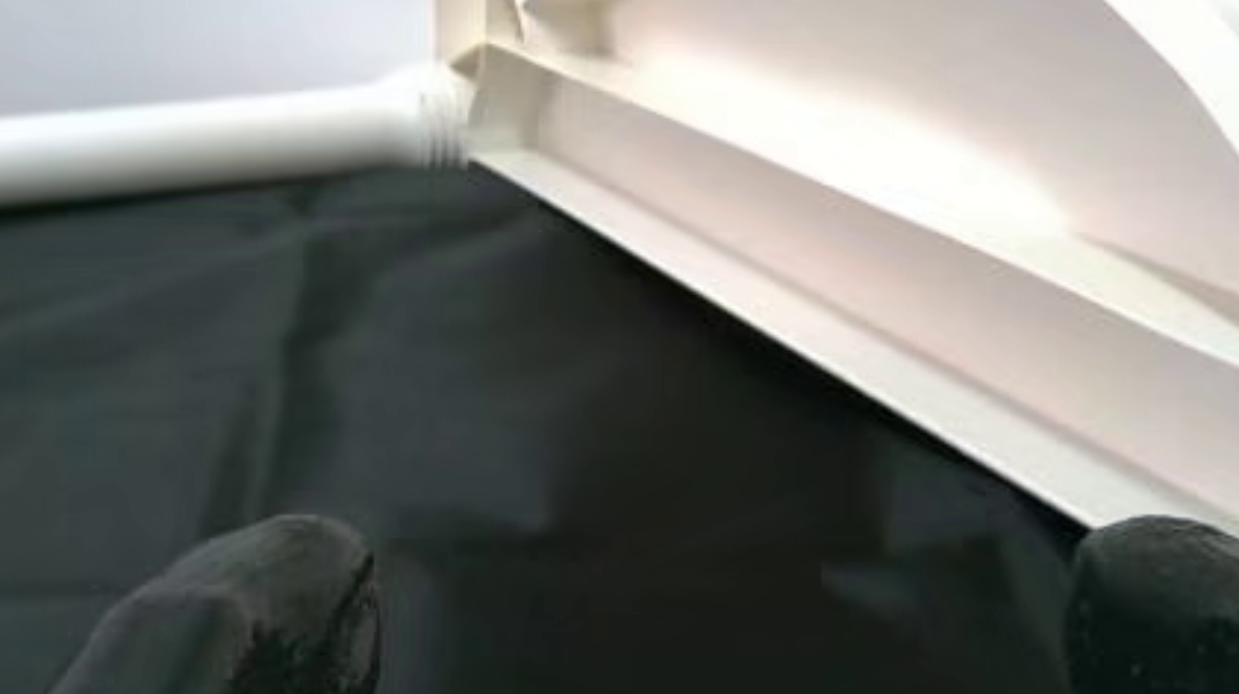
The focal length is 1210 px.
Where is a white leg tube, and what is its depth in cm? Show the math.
Pixel: (407, 119)
Opposite edges: (75, 112), (83, 197)
Size in pixels = √((83 − 75)² + (197 − 112)²) = 85 px
True size ≈ 3.4 cm
Depth = focal length × true size ÷ size in pixels = 1210 × 3.4 ÷ 85 = 48.4 cm
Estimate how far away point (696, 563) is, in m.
0.296
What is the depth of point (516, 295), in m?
0.428
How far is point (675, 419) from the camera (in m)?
0.357
